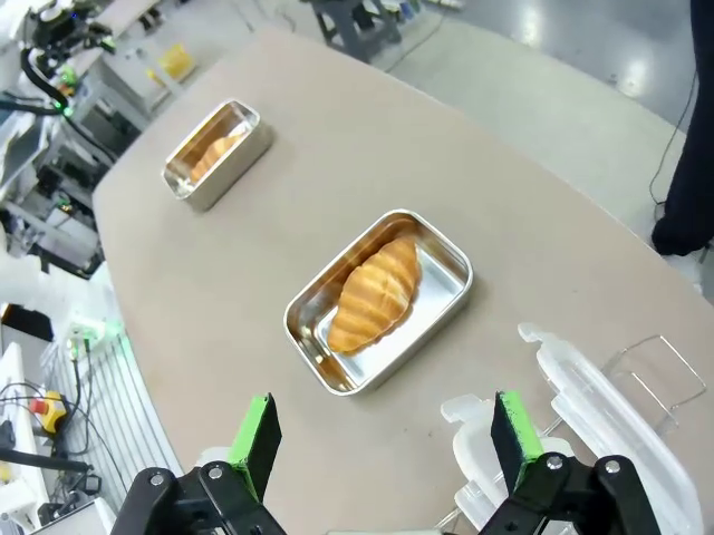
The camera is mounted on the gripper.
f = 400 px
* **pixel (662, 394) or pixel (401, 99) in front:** Pixel (662, 394).
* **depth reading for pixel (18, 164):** 151.5cm.
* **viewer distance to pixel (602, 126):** 133.9cm.
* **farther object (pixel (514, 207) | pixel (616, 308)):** Pixel (514, 207).
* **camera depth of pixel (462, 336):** 40.3cm.
